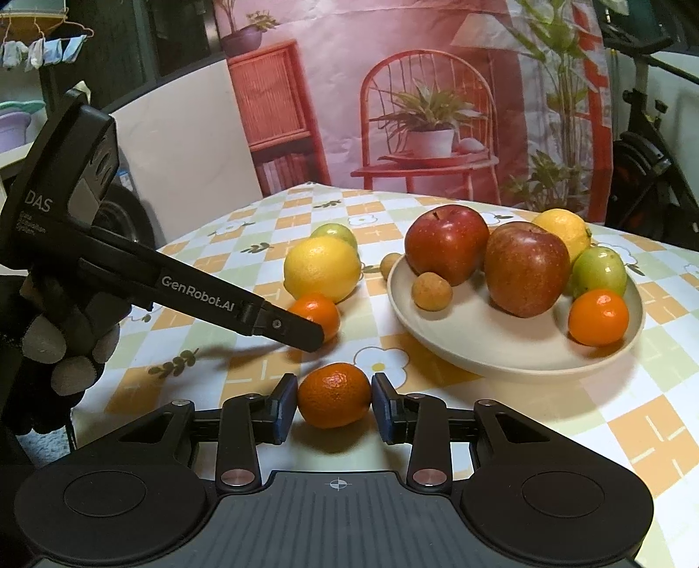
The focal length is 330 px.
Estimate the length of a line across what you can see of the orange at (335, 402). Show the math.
Physical size ≈ 2.7 cm
Edge pixels: (323, 367), (344, 425)
Size in pixels = sqrt((344 - 323)^2 + (425 - 367)^2) = 62 px
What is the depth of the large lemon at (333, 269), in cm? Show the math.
Physical size ≈ 5.9 cm
Edge pixels: (284, 264), (360, 272)
Size in pixels = sqrt((360 - 284)^2 + (272 - 264)^2) = 76 px
Distance from the camera = focal length * physical size / size in pixels = 330 * 5.9 / 76 = 25.6 cm
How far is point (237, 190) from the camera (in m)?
1.226
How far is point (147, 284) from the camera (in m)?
0.112
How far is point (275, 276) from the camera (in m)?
0.334
